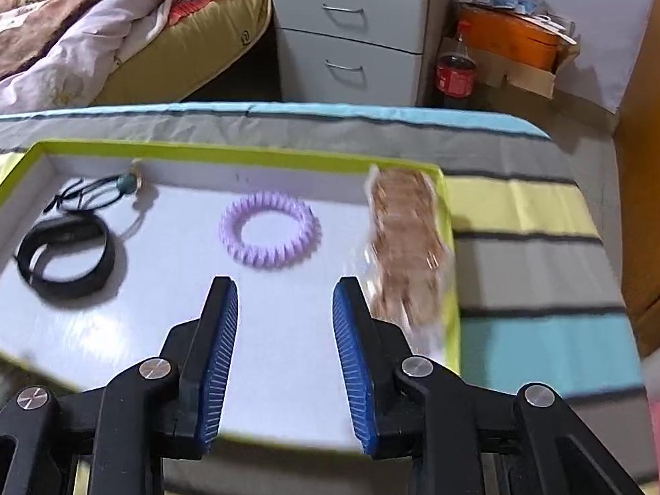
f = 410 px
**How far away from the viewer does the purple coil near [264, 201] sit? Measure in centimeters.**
24.1

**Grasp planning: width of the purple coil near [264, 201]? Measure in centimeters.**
5.4

